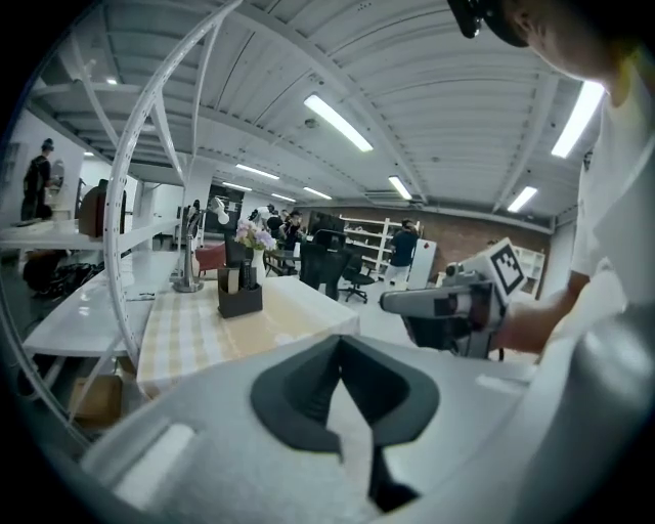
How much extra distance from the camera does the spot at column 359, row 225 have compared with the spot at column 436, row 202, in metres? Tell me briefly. 1.38 metres.
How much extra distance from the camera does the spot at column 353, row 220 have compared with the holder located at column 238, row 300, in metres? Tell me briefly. 4.85 metres.
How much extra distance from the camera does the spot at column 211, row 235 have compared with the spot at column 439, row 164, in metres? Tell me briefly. 2.43 metres.
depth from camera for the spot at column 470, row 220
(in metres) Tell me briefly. The camera is 3.54 metres from the spot at column 470, row 220.
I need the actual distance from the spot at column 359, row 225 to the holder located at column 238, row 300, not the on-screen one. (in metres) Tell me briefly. ~5.16 metres
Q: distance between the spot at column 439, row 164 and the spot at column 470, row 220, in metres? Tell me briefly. It's about 2.32 metres.
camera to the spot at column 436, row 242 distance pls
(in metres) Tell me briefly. Approximately 4.05 metres.
